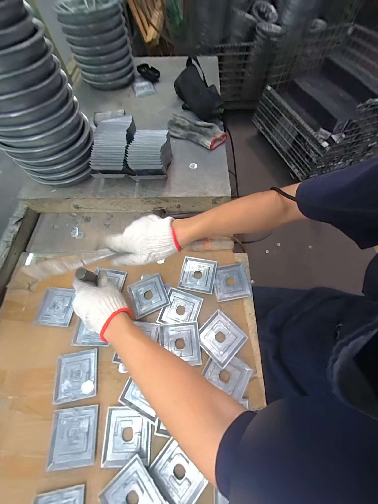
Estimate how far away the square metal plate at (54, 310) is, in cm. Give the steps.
Endpoints: (37, 312), (73, 312)
Physical span ≈ 9.2 cm
Apparent span = 73 - 37 = 36 px
Focal length ≈ 180 px
Distance from the camera = focal length · physical span / apparent span = 180 · 9.2 / 36 = 46.0 cm
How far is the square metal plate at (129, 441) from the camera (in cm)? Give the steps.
Endpoints: (120, 406), (120, 468)
Physical span ≈ 12.3 cm
Apparent span = 468 - 406 = 62 px
Distance from the camera = focal length · physical span / apparent span = 180 · 12.3 / 62 = 35.7 cm
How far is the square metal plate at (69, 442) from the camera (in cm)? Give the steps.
Endpoints: (72, 408), (72, 468)
Physical span ≈ 12.1 cm
Apparent span = 468 - 408 = 60 px
Distance from the camera = focal length · physical span / apparent span = 180 · 12.1 / 60 = 36.3 cm
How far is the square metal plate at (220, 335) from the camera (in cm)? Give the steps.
Endpoints: (204, 323), (236, 354)
Physical span ≈ 10.3 cm
Apparent span = √((236 - 204)² + (354 - 323)²) = 45 px
Distance from the camera = focal length · physical span / apparent span = 180 · 10.3 / 45 = 41.2 cm
